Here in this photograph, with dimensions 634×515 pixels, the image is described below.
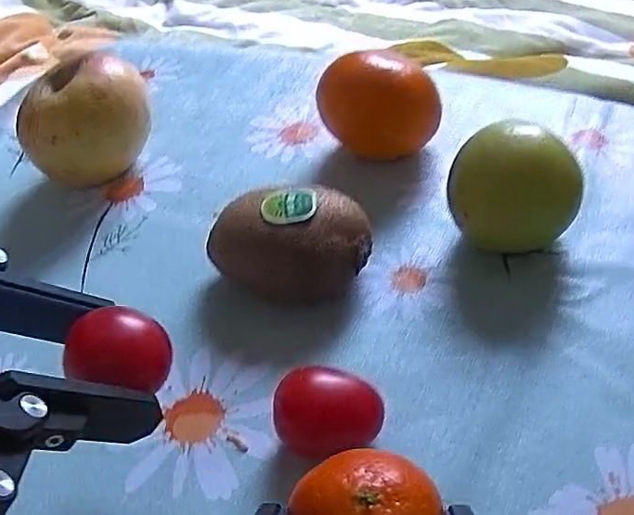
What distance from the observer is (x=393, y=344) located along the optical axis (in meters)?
0.254

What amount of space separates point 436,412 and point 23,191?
26.1 cm

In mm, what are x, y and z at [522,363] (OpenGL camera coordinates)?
(74, -37, -241)

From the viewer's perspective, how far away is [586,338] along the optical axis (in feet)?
0.805

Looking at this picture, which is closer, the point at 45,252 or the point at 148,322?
the point at 148,322

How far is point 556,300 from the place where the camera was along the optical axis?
262 mm

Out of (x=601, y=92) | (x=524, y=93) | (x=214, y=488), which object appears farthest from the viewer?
(x=601, y=92)

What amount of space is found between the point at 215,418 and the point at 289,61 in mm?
270

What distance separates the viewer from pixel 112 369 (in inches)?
7.36

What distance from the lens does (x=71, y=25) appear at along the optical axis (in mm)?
1050

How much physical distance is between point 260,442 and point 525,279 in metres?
0.125

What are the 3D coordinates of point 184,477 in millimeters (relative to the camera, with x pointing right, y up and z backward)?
(-45, -73, -221)

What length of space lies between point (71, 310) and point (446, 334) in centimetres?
13.5

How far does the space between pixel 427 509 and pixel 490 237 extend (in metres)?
0.166

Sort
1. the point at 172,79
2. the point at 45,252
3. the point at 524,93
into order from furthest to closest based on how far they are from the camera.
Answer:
the point at 172,79 → the point at 524,93 → the point at 45,252

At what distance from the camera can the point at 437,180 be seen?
32.6 cm

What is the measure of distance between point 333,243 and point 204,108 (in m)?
0.183

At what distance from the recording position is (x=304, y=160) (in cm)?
35.0

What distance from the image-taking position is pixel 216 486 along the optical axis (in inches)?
8.55

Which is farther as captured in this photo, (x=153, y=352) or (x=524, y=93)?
(x=524, y=93)

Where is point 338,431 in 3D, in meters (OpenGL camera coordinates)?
(0.006, -0.053, -0.209)

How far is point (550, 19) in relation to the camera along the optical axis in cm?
86.2

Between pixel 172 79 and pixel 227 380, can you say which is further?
pixel 172 79
